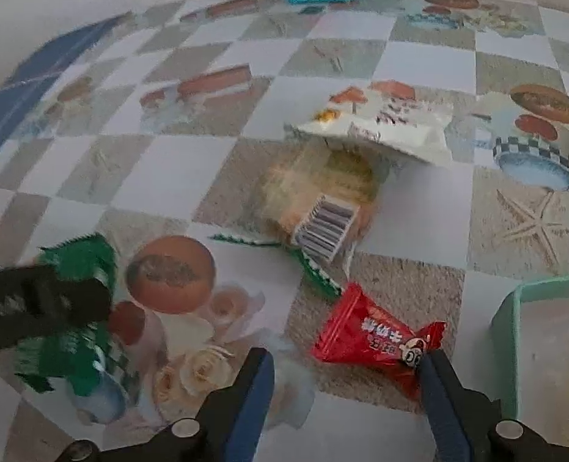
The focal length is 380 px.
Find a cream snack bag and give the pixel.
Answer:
(380, 127)

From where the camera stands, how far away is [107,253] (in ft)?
0.560

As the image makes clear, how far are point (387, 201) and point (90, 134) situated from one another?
0.240 metres

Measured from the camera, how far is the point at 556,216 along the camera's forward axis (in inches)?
5.61

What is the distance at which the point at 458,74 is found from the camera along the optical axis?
21.3 centimetres

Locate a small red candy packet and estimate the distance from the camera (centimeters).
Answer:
(377, 338), 11.5 centimeters

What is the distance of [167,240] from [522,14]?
1.146 ft

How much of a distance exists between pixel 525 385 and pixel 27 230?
0.303 meters

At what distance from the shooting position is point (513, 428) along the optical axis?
6.2cm

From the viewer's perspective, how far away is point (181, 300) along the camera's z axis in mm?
164

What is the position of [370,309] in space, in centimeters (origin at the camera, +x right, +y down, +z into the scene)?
(2.8, 2.6, 12.0)

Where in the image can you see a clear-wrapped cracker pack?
[319, 200]

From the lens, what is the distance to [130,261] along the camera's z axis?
18.4 centimetres

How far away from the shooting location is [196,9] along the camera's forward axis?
38.3 centimetres

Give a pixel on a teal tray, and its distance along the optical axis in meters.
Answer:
[508, 322], 0.099 meters

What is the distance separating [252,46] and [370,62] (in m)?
0.105

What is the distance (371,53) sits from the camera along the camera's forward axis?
0.800ft

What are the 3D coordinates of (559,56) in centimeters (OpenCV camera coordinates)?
(20.6, -14.4, 21.3)

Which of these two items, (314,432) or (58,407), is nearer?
(314,432)

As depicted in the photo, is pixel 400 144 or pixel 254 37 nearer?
pixel 400 144

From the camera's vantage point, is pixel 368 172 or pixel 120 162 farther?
pixel 120 162
